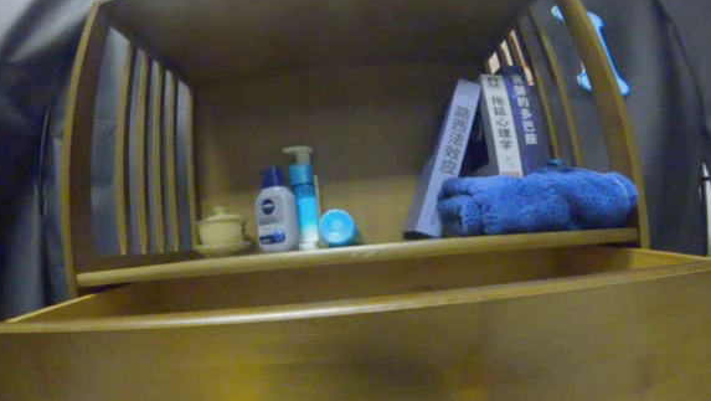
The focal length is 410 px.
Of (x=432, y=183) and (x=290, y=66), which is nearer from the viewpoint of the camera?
(x=432, y=183)

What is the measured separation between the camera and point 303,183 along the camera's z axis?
59.7 cm

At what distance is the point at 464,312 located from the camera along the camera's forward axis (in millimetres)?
131

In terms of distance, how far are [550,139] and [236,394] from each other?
0.500 metres

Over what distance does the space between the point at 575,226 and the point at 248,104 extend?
584 millimetres

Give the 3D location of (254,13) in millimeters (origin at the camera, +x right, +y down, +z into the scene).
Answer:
(-134, -307, 497)

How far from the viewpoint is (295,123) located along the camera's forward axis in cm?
69.8

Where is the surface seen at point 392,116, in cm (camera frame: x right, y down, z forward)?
(6.3, -17.2, 70.1)

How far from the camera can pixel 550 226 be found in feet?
1.037

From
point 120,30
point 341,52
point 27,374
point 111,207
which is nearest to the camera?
point 27,374

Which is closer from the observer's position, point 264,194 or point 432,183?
point 432,183

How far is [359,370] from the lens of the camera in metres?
0.127

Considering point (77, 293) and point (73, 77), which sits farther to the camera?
point (73, 77)

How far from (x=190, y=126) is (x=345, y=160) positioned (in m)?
0.282

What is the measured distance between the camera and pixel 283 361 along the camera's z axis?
0.417ft

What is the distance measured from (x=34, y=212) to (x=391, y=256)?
733mm

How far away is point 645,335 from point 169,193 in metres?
0.596

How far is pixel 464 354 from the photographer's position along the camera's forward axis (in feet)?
0.422

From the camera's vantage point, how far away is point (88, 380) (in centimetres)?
12.4

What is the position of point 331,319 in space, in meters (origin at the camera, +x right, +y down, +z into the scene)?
(-0.008, 0.045, 0.130)

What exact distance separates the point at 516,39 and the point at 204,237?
572mm

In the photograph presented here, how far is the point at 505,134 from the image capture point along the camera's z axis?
0.513 meters

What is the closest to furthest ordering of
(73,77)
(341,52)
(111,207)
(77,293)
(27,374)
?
(27,374), (77,293), (73,77), (341,52), (111,207)
